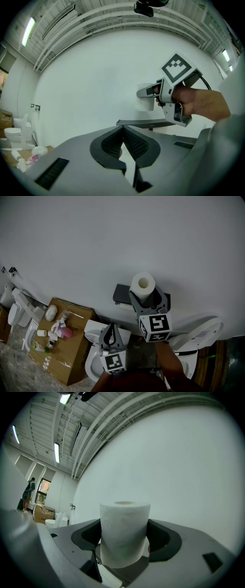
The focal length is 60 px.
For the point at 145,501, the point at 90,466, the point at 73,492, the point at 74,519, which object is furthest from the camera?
the point at 73,492

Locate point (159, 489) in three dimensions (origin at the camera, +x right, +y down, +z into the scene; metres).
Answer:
(0.110, -0.003, 0.157)

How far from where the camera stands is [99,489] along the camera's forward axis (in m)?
0.44

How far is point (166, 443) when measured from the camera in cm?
17.9

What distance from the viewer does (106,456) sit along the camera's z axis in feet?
2.21

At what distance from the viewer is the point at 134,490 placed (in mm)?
216

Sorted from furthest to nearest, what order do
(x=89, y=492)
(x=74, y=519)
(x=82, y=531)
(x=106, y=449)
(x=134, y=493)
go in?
1. (x=74, y=519)
2. (x=106, y=449)
3. (x=89, y=492)
4. (x=134, y=493)
5. (x=82, y=531)

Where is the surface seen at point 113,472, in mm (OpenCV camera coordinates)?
(-65, -118, 376)

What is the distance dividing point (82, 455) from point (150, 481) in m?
2.19

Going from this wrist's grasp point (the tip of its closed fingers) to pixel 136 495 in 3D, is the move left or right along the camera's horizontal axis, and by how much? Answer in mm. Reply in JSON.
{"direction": "right", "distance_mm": 54}

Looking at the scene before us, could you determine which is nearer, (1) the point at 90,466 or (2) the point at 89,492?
(2) the point at 89,492

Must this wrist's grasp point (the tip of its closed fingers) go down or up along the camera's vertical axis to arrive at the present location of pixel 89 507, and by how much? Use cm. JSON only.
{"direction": "down", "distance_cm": 10.7}

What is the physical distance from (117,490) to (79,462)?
2.47m

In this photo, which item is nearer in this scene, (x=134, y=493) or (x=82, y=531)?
(x=82, y=531)

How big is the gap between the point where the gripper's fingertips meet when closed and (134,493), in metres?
0.12

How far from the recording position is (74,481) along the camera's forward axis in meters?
3.13

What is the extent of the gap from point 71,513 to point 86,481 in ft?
4.76

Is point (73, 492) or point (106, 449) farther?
point (73, 492)

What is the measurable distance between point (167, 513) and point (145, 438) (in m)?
0.44

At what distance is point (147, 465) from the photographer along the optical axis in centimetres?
21.5

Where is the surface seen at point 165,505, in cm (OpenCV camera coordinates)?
(11.3, 4.2, 13.2)

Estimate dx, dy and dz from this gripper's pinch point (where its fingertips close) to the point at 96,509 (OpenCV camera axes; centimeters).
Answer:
(-17.6, 8.3, 26.1)

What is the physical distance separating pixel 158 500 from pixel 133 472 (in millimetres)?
161

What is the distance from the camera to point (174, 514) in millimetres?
109

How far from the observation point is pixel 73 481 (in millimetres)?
3101

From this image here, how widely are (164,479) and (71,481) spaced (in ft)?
14.85

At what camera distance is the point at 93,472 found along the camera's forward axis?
2.733 ft
